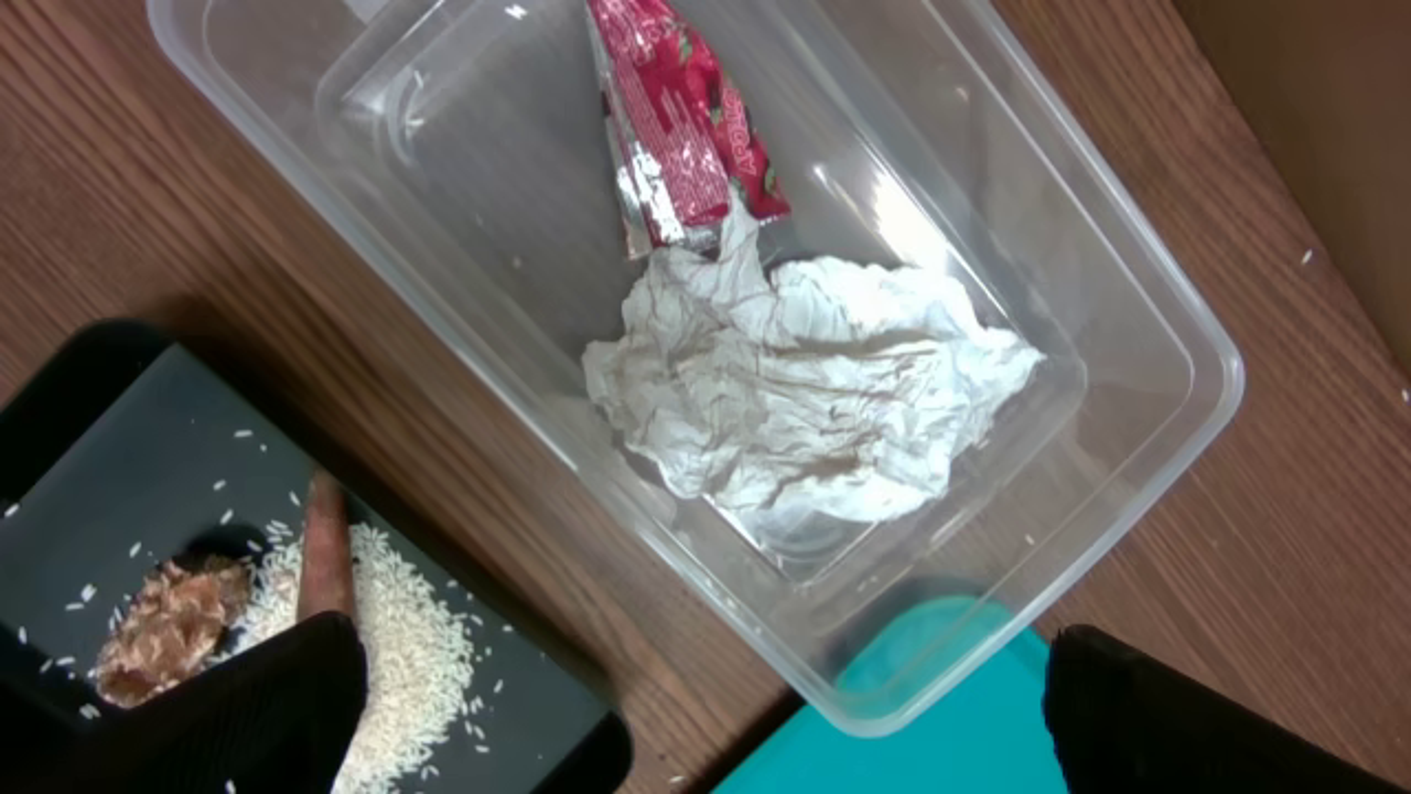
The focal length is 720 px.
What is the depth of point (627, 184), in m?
0.292
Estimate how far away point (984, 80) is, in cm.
30.9
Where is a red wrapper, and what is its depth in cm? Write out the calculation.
Position in the image: (688, 151)
Endpoints: (610, 131), (745, 107)
Size in pixels = sqrt((745 - 610)**2 + (131 - 107)**2) = 137 px
Actual size ~ 5.3 cm
Depth = focal length * actual size / size in pixels = 720 * 5.3 / 137 = 27.9 cm
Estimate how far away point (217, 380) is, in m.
0.293
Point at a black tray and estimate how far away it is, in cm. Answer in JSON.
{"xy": [120, 444], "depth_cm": 29.2}
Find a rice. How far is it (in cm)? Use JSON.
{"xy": [408, 627], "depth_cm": 31.6}
